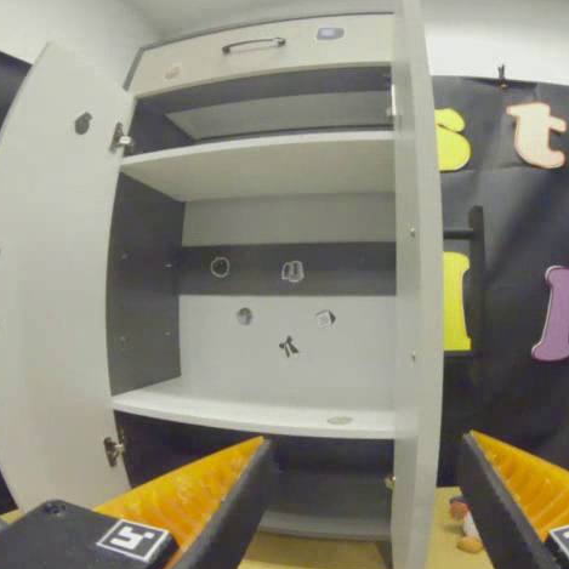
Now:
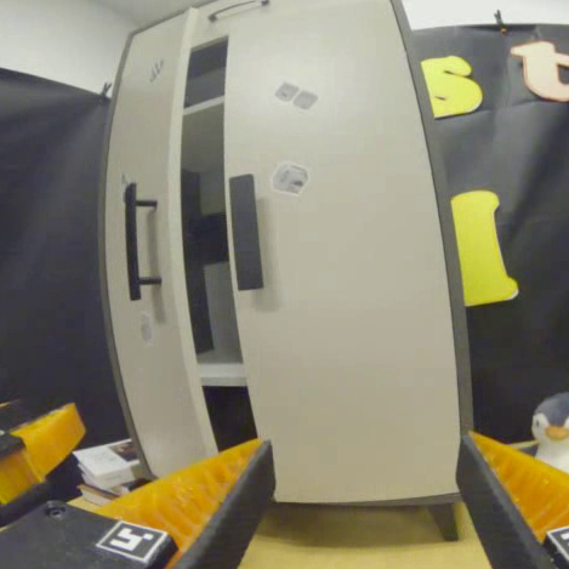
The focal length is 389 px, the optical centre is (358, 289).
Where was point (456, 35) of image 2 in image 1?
[457, 87]
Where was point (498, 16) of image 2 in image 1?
[501, 70]
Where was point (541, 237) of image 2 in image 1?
[503, 301]
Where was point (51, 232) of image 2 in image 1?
hidden
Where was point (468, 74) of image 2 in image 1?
[461, 130]
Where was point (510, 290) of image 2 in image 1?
[466, 347]
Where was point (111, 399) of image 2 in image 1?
hidden
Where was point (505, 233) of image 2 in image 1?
[470, 294]
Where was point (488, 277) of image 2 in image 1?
[446, 332]
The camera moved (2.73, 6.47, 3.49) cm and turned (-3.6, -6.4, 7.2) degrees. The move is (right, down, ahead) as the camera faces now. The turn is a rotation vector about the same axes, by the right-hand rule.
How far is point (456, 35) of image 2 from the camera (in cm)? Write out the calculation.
In image 1: (457, 87)
Lens distortion: too large to triangulate
Depth ≈ 93.5 cm
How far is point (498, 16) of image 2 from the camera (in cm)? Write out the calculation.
In image 1: (501, 70)
Lens distortion: too large to triangulate
Depth ≈ 91.1 cm
